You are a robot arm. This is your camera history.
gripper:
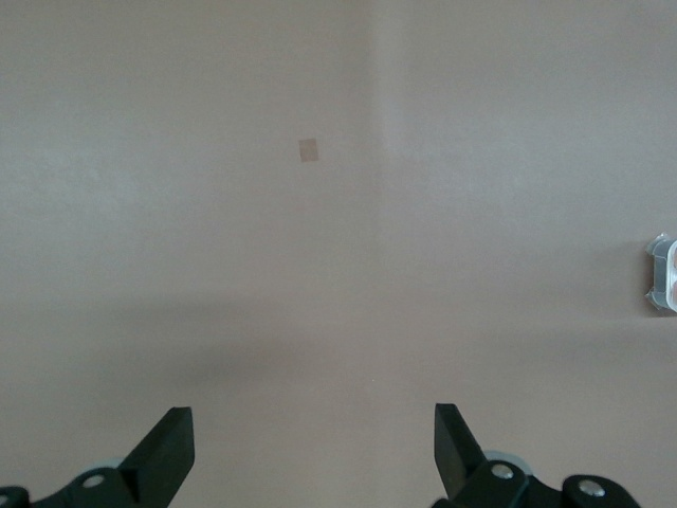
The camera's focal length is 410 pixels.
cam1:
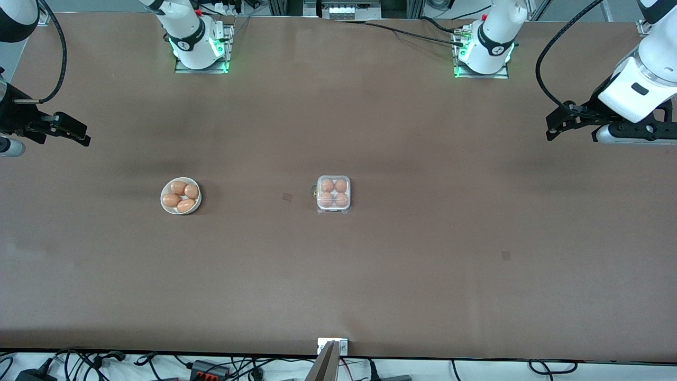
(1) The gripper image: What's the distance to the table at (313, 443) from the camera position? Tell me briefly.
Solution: Its depth is about 58.4cm.
